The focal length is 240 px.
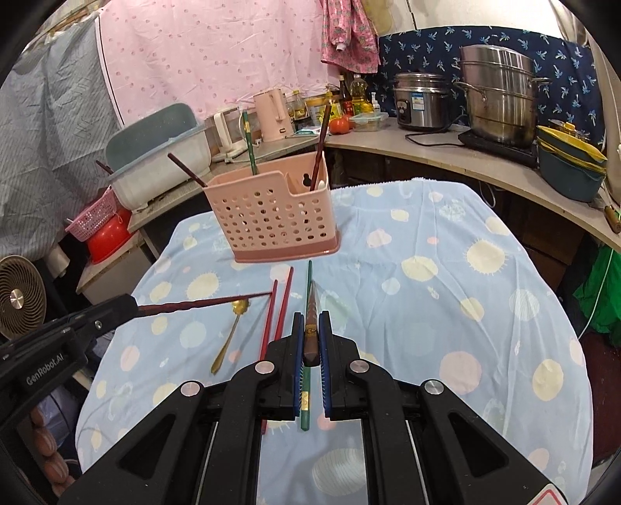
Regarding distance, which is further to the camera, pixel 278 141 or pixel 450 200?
pixel 278 141

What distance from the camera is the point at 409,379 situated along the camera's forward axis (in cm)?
20.0

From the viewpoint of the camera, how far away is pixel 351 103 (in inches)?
42.46

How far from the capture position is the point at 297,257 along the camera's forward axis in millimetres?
384

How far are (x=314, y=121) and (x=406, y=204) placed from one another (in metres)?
0.899

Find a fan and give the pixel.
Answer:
(17, 295)

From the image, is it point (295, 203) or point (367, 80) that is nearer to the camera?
point (295, 203)

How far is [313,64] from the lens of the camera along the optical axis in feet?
3.384

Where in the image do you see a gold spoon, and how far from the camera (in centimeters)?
(230, 330), 30.0 centimeters

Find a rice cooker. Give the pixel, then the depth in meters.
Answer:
[420, 101], 0.726 meters

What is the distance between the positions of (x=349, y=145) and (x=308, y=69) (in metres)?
0.731

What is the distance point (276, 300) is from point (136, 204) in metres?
0.720

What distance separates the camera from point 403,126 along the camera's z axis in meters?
0.878

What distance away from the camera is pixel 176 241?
0.529 metres

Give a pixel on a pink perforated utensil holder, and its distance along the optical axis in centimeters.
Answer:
(271, 217), 34.5 centimeters

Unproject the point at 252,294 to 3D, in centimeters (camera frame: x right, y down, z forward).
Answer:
(-8.6, 4.8, 34.0)

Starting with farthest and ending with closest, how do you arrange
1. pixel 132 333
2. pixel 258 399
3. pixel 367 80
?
pixel 367 80 > pixel 132 333 > pixel 258 399

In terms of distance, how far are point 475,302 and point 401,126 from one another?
36.81 inches

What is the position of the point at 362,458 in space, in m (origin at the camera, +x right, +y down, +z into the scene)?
(0.043, 0.169, 0.152)

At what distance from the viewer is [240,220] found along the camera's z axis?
357 mm

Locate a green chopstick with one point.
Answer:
(306, 392)

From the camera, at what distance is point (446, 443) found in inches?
1.55
